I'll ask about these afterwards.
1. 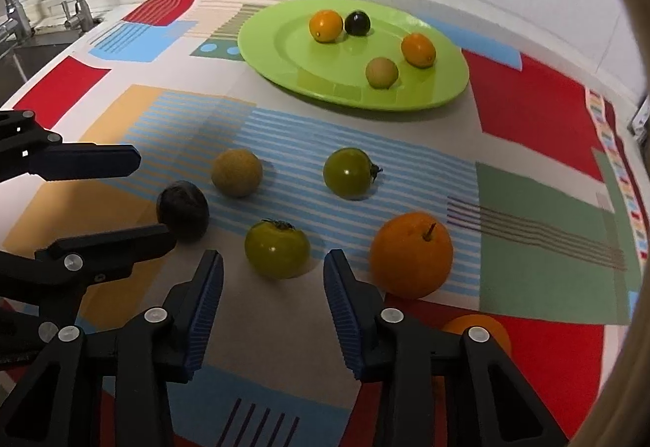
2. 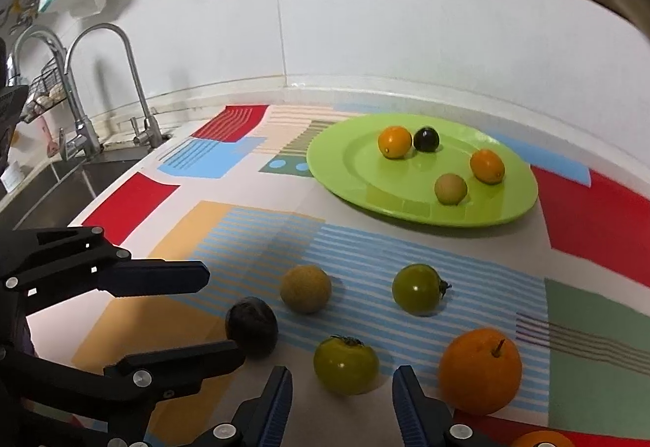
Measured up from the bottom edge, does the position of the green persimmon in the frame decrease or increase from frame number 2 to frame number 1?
Increase.

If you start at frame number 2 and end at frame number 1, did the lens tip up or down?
Down.

